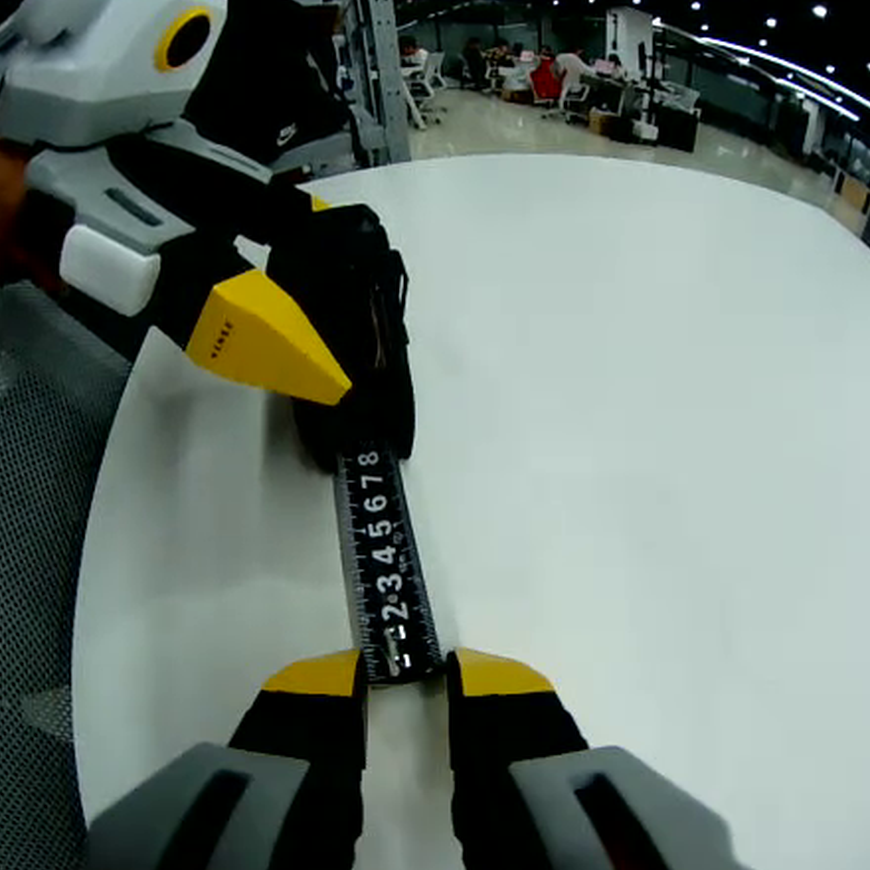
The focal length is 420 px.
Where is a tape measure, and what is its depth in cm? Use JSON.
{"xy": [400, 649], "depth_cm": 11.6}
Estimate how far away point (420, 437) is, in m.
0.177
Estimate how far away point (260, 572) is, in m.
0.149
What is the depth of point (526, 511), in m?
0.153
